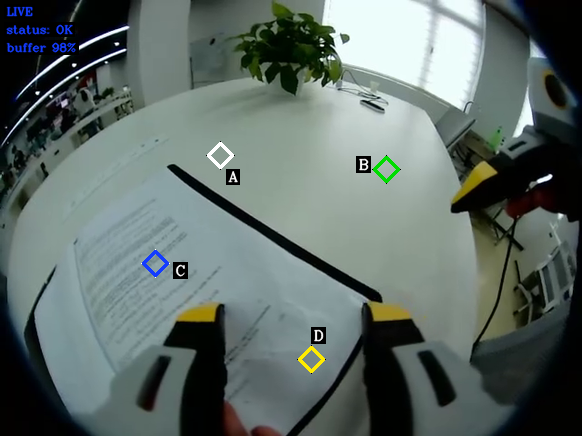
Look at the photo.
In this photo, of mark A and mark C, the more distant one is mark A.
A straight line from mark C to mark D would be 14.4 centimeters long.
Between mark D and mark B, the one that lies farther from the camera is mark B.
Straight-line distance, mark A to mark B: 26.8 centimeters.
